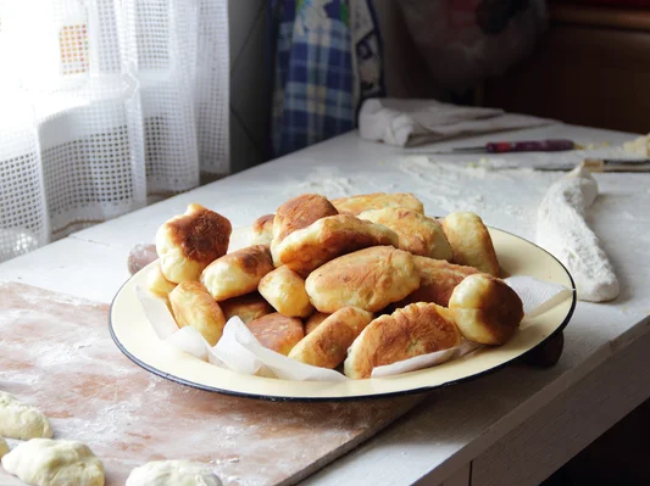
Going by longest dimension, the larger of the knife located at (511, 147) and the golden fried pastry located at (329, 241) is the knife.
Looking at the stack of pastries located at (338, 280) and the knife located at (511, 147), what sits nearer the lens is the stack of pastries.
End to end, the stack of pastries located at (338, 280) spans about 300mm.
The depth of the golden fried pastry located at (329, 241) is 1183mm.
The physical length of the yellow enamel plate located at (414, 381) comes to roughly 357mm.
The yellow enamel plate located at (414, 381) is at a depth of 1119mm.
